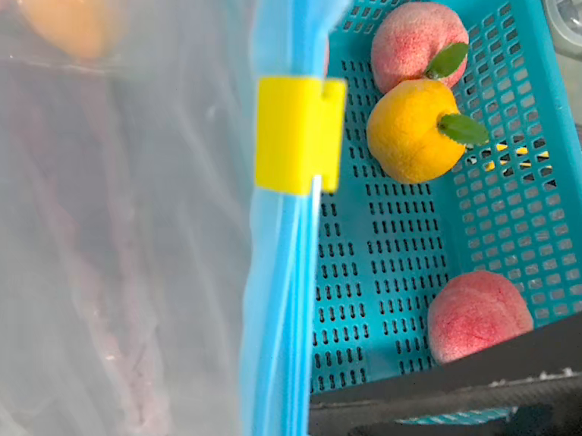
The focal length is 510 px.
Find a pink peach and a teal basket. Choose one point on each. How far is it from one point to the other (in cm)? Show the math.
Pink peach: pixel (420, 29), depth ≈ 38.9 cm
Teal basket: pixel (506, 215), depth ≈ 41.1 cm
Difference across the image ≈ 15.1 cm
Depth difference = 41.1 - 38.9 = 2.2 cm
Total distance = sqrt(difference across the image^2 + depth difference^2) = sqrt(15.1^2 + 2.2^2) = 15.3 cm
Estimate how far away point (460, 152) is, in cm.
39.3
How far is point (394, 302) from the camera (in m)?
0.406
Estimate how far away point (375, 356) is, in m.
0.389
